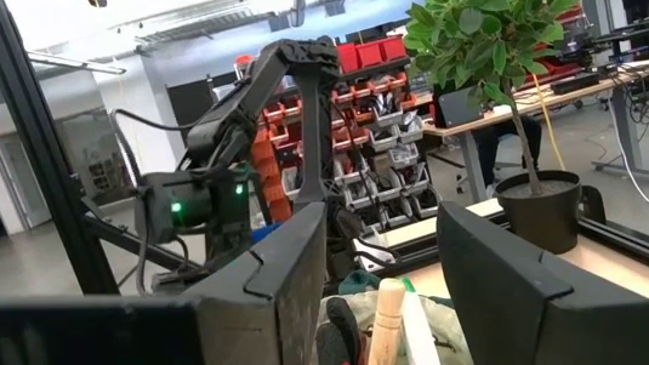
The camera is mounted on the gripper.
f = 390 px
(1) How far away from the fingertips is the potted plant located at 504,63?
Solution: The gap between the jaw tips and the potted plant located at 504,63 is about 428 millimetres.
